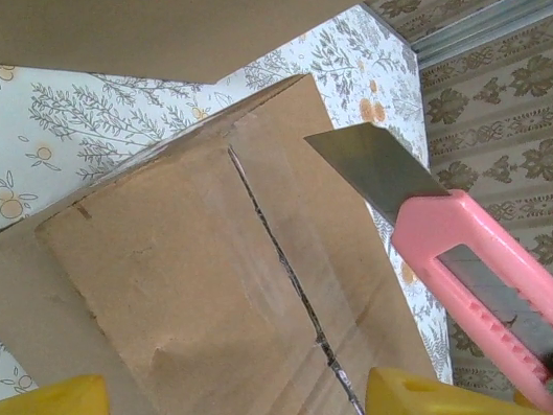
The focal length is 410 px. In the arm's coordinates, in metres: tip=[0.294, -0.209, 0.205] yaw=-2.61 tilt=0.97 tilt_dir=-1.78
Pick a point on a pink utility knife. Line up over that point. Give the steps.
Pink utility knife: at (496, 291)
Going straight down, the gripper lands at: (166, 381)
Error right in the image ~ 0.058 m
Error up in the image ~ 0.023 m
Image right, in the arm's axes = (cos(yaw), sin(yaw)) = (cos(-2.61), sin(-2.61)) = (-0.862, -0.507)
Image up, in the arm's axes = (-sin(yaw), cos(yaw)) = (0.507, -0.862)
Move = error right * image right + error up * image up = 0.058 * (-0.862, -0.507) + 0.023 * (0.507, -0.862) = (-0.038, -0.049) m
Target = tip + move = (0.294, -0.209) + (-0.038, -0.049) = (0.256, -0.258) m
Length of the move = sqrt((-0.038)**2 + (-0.049)**2) = 0.062 m
Lined up to begin with (within 0.02 m)? 0.062 >= 0.02, so no
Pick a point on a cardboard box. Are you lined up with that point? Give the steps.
Cardboard box: at (179, 280)
Going straight down, the gripper lands at: (166, 381)
Error right in the image ~ 0.001 m
Error up in the image ~ 0.028 m
Image right, in the arm's axes = (cos(yaw), sin(yaw)) = (cos(-2.61), sin(-2.61)) = (-0.862, -0.507)
Image up, in the arm's axes = (-sin(yaw), cos(yaw)) = (0.507, -0.862)
Move = error right * image right + error up * image up = 0.001 * (-0.862, -0.507) + 0.028 * (0.507, -0.862) = (0.013, -0.025) m
Target = tip + move = (0.294, -0.209) + (0.013, -0.025) = (0.307, -0.234) m
Length of the move = sqrt(0.013**2 + (-0.025)**2) = 0.028 m
Lined up (within 0.02 m)? 0.028 >= 0.02, so no
